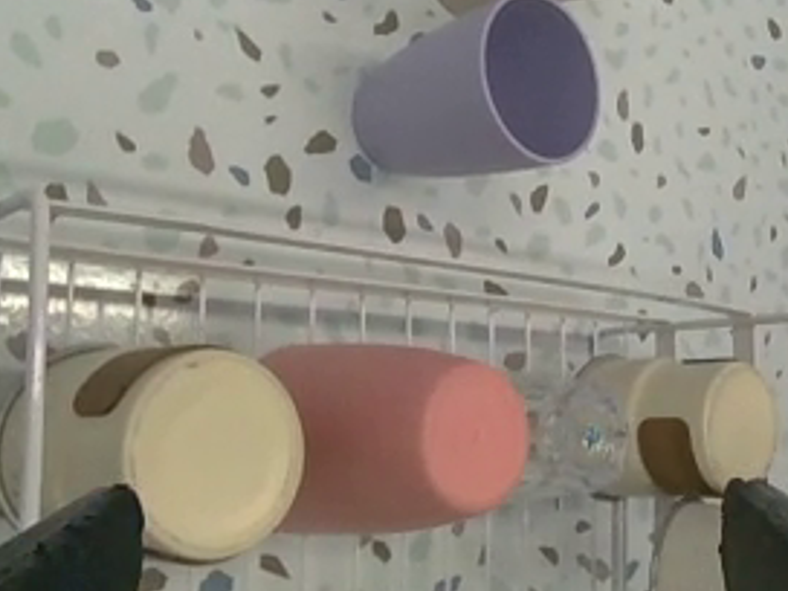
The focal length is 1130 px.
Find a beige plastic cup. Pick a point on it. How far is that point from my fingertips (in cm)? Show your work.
Where the fingertips would meet: pixel (434, 497), depth ~ 14.8 cm
Beige plastic cup: pixel (183, 424), depth ~ 33.7 cm
Ahead = object depth - fingertip depth = 33.7 - 14.8 = 18.9 cm
Right of the fingertips ~ -8.5 cm
Down from the fingertips ~ 1.0 cm
Straight-line distance = sqrt(ahead**2 + right**2 + down**2) = sqrt(18.9**2 + (-8.5)**2 + 1.0**2) = 20.7 cm
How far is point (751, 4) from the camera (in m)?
0.831
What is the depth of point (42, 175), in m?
0.446
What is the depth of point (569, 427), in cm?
48.0
